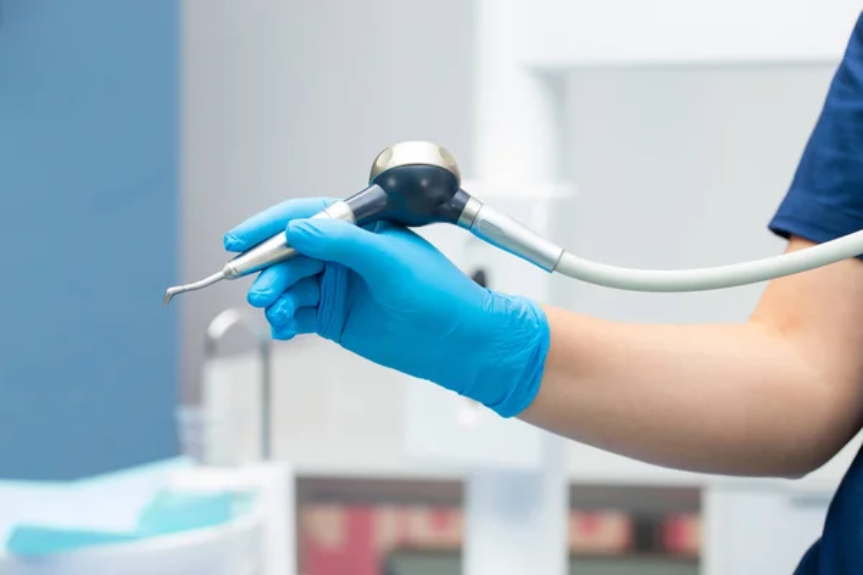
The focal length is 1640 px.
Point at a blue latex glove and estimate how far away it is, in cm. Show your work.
Pixel: (397, 305)
Opposite edges: (233, 230), (541, 371)
Apparent span = √((541 − 233)² + (371 − 230)²) = 339 px
True span ≈ 19.7 cm
Distance = focal length × true span / apparent span = 1640 × 19.7 / 339 = 95.3 cm
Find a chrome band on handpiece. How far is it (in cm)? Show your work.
Pixel: (509, 235)
Opposite edges: (463, 212), (558, 260)
Apparent span = √((558 − 463)² + (260 − 212)²) = 106 px
True span ≈ 5.9 cm
Distance = focal length × true span / apparent span = 1640 × 5.9 / 106 = 91.3 cm
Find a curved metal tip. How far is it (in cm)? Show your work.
Pixel: (193, 286)
Opposite edges: (163, 299), (223, 275)
Apparent span = √((223 − 163)² + (299 − 275)²) = 65 px
True span ≈ 3.4 cm
Distance = focal length × true span / apparent span = 1640 × 3.4 / 65 = 85.8 cm
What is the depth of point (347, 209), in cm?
89.6
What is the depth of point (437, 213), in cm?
89.7
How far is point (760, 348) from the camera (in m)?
1.073
